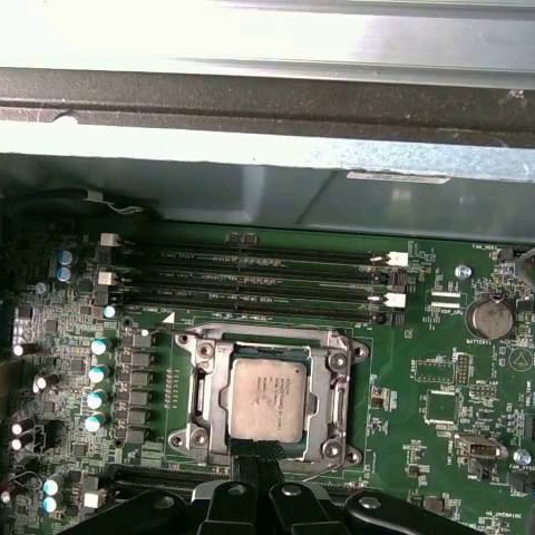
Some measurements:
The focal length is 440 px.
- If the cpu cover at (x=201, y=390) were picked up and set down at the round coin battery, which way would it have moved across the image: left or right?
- Right
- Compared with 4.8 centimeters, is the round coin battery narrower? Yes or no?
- Yes
